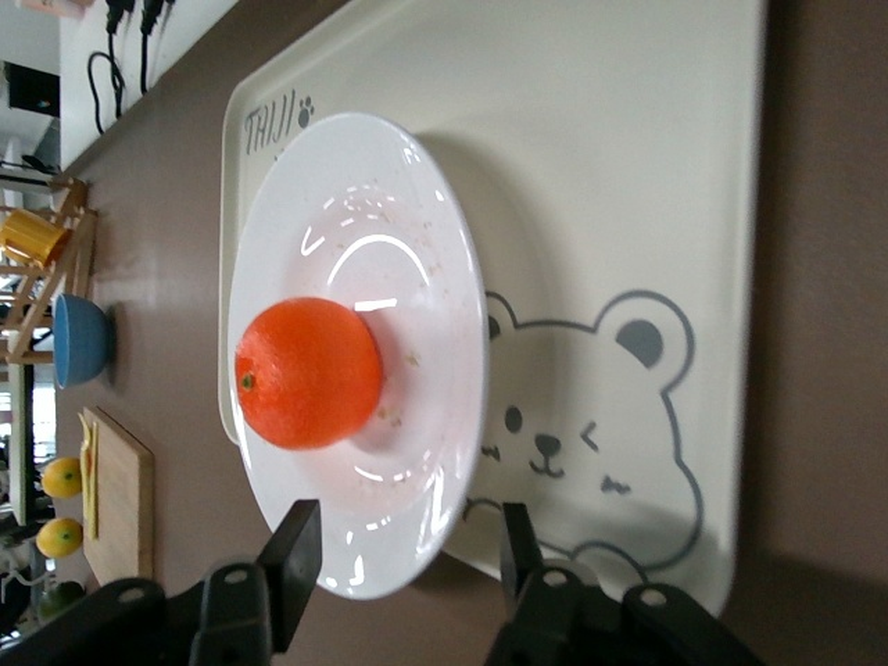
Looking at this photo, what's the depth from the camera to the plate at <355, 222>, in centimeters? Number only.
27.4
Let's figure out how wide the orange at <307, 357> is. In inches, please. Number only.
2.6
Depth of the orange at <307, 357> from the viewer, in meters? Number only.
0.237
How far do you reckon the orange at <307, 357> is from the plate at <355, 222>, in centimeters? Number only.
7.8
